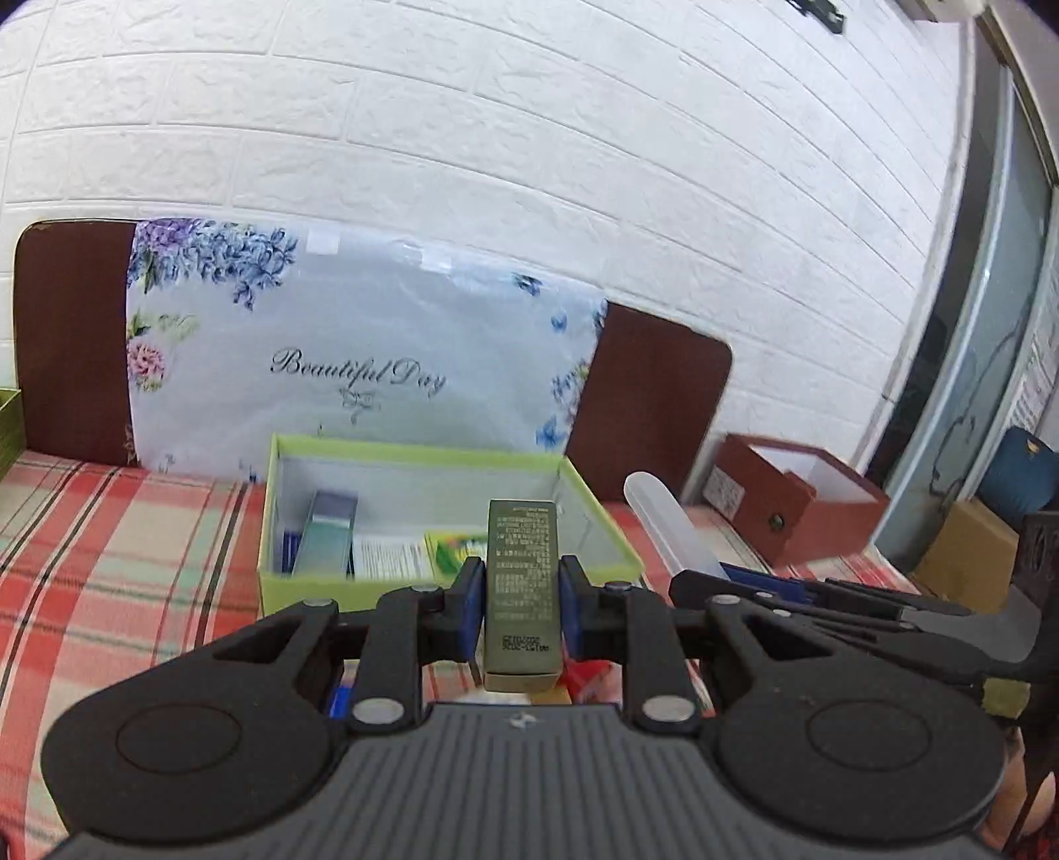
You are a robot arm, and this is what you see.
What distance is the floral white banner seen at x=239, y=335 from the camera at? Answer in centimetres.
39.0

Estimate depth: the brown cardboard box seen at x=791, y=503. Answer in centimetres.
54.8

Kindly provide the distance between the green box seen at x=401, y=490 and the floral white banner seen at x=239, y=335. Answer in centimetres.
21.1

